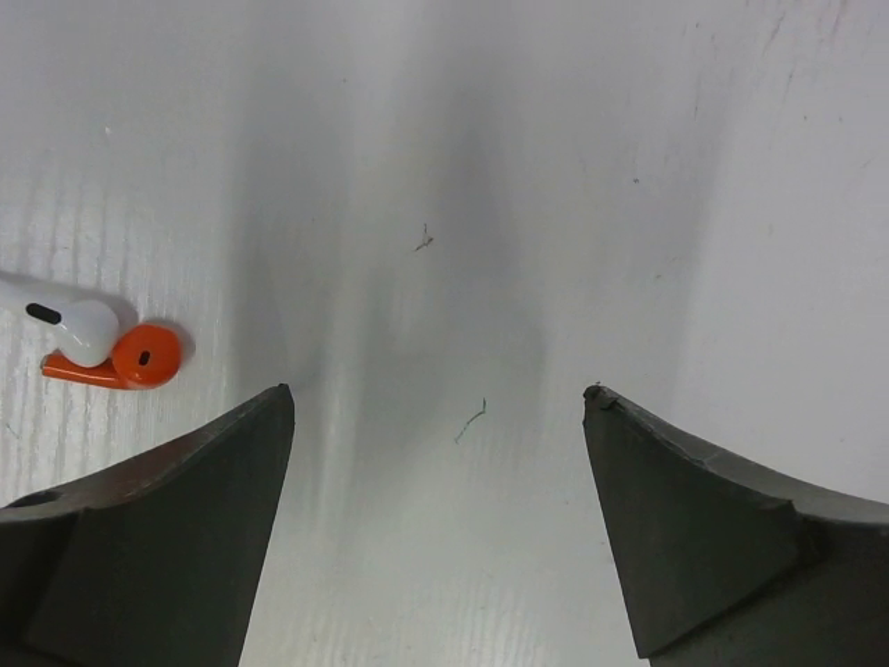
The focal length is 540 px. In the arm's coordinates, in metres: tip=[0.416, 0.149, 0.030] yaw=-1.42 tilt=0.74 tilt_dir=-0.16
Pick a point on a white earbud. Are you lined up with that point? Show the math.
White earbud: at (85, 327)
Going straight down, the gripper lands at: (421, 378)
Gap right in the picture ~ -0.089 m
Gap up in the picture ~ 0.021 m
Picture right, in the arm's axes = (cos(yaw), sin(yaw)) = (cos(-1.42), sin(-1.42)) = (0.150, -0.989)
Picture up, in the arm's axes = (-sin(yaw), cos(yaw)) = (0.989, 0.150)
Move = gap right * picture right + gap up * picture up = -0.089 * (0.150, -0.989) + 0.021 * (0.989, 0.150) = (0.007, 0.091) m
Goal = tip + move = (0.416, 0.149) + (0.007, 0.091) = (0.423, 0.240) m
Distance to move = sqrt(0.007**2 + 0.091**2) = 0.091 m
Lined up (within 0.02 m)? 0.091 >= 0.02, so no
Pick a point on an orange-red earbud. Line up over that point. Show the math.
Orange-red earbud: at (146, 357)
Going straight down, the gripper lands at: (421, 378)
Gap right in the picture ~ -0.074 m
Gap up in the picture ~ 0.013 m
Picture right, in the arm's axes = (cos(yaw), sin(yaw)) = (cos(-1.42), sin(-1.42)) = (0.150, -0.989)
Picture up, in the arm's axes = (-sin(yaw), cos(yaw)) = (0.989, 0.150)
Move = gap right * picture right + gap up * picture up = -0.074 * (0.150, -0.989) + 0.013 * (0.989, 0.150) = (0.002, 0.075) m
Goal = tip + move = (0.416, 0.149) + (0.002, 0.075) = (0.418, 0.224) m
Distance to move = sqrt(0.002**2 + 0.075**2) = 0.075 m
Lined up before moving (within 0.02 m)? 0.075 >= 0.02, so no
